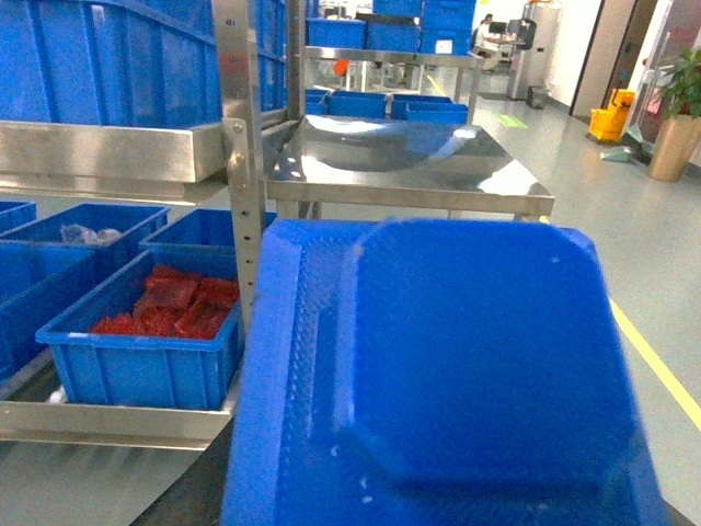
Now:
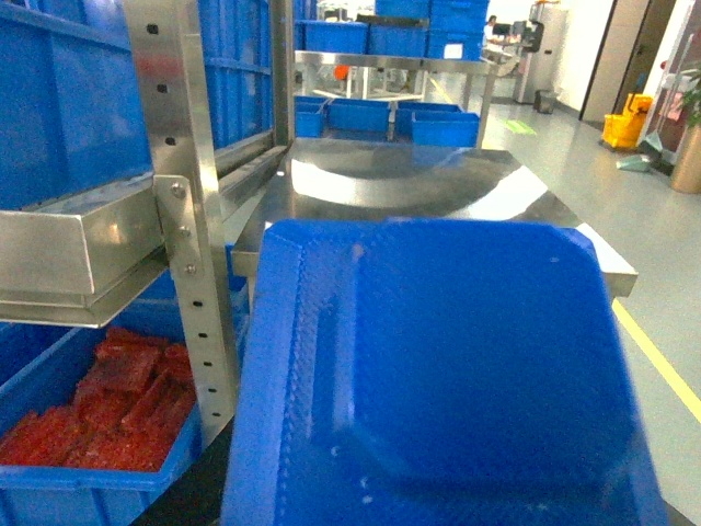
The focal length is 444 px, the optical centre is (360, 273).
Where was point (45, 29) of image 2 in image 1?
[158, 21]
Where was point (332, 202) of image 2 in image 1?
[336, 155]
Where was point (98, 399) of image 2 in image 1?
[153, 312]
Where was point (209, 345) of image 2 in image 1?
[251, 247]
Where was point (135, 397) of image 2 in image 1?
[181, 312]
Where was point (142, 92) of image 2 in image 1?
[219, 63]
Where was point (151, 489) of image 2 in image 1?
[208, 349]
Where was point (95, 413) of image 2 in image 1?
[153, 320]
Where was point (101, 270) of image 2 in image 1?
[198, 170]
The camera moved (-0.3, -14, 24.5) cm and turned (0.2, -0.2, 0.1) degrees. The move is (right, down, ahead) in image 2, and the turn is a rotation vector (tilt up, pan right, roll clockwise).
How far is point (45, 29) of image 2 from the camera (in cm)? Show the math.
In image 1: (158, 21)
Lens distortion: small
Corrected for the turn = (158, 21) rotated by (-0.2, 0.2, -0.1) degrees = (160, 24)
Shift in x = 160 - 45 = 115 px
Pixels from centre = 160 - 360 = -200 px
Depth = (focal length * move right - pixels from centre * move ahead) / shift = (444 * (-0.3) - (-200) * 24.5) / 115 = (-133.2 - (-4900)) / 115 = 4766.8 / 115 = 41.5 cm
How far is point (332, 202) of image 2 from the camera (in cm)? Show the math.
In image 1: (336, 155)
Lens distortion: small
Corrected for the turn = (336, 155) rotated by (-0.2, 0.2, -0.1) degrees = (337, 157)
Shift in y = 157 - 202 = -45 px
Pixels from centre = 157 - 273 = -116 px
Depth = (focal length * move down - pixels from centre * move ahead) / shift = (444 * (-14) - (-116) * 24.5) / (-45) = (-6216 - (-2842)) / (-45) = -3374 / (-45) = 75.0 cm
